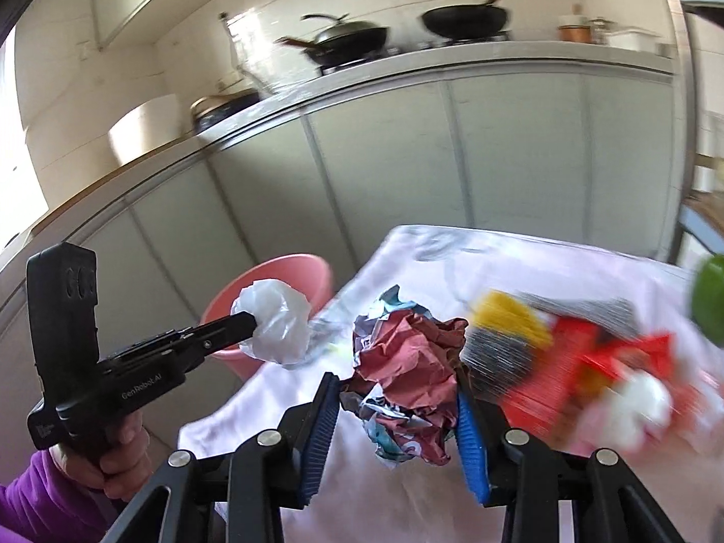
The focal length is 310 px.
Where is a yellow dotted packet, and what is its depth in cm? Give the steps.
Pixel: (497, 312)
Edges: (509, 334), (521, 302)
Apparent size = √((521 - 509)² + (334 - 302)²) = 34 px
Real size ≈ 2.4 cm
Depth = focal length · real size / apparent size = 310 · 2.4 / 34 = 21.9 cm
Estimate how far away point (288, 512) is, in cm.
19.1
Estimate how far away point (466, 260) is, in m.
0.388
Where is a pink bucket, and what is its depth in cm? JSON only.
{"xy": [308, 273], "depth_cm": 49.6}
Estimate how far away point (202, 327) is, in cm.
17.7
